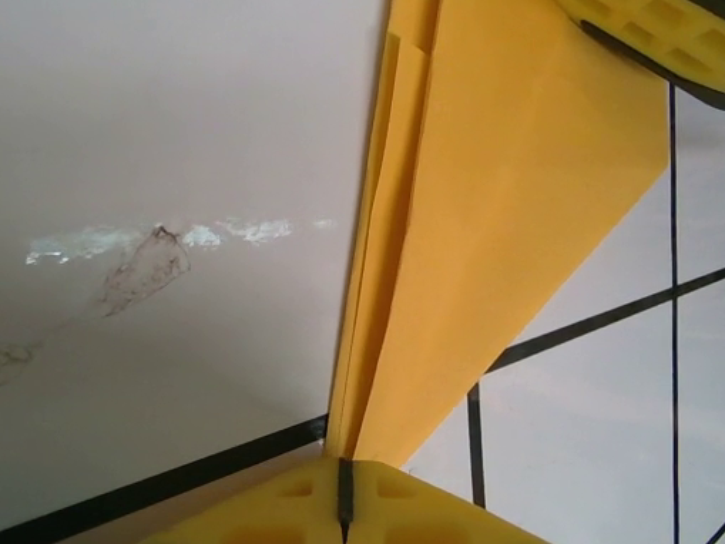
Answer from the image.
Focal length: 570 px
In the comparison between the surface at [634, 517] and the surface at [34, 19], the closer to the camera is the surface at [34, 19].
In the real scene, the surface at [447, 111] and the surface at [453, 524] are separated by 7 cm, point to point.
The depth of the surface at [282, 369] is 9 cm.
Between the surface at [453, 524] and the surface at [447, 111], the object deeper in the scene is the surface at [447, 111].
The image puts the surface at [204, 151] at a depth of 8 cm.
The surface at [108, 521] is at a depth of 7 cm.
